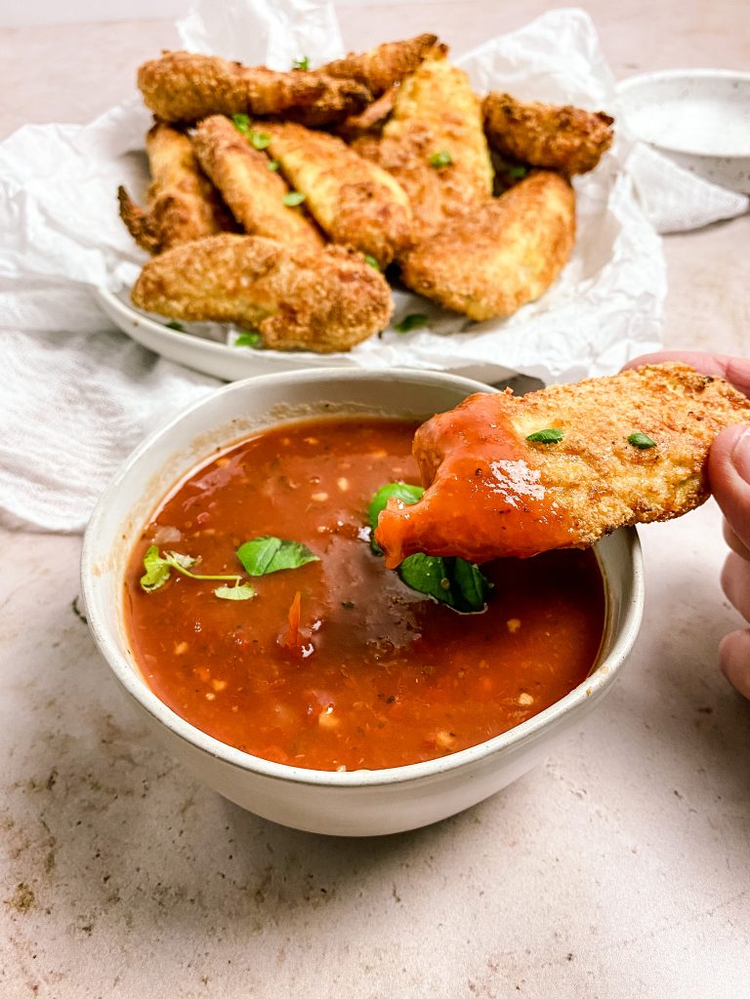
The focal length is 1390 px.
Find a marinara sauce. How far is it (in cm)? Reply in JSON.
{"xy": [349, 614], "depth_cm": 33.5}
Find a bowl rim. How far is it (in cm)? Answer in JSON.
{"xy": [360, 776], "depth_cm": 28.4}
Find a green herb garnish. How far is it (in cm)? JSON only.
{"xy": [432, 568], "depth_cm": 33.8}
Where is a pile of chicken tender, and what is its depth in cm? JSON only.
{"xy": [350, 194], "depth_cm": 51.3}
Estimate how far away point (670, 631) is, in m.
0.401
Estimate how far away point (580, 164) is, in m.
0.550
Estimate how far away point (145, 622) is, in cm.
33.4
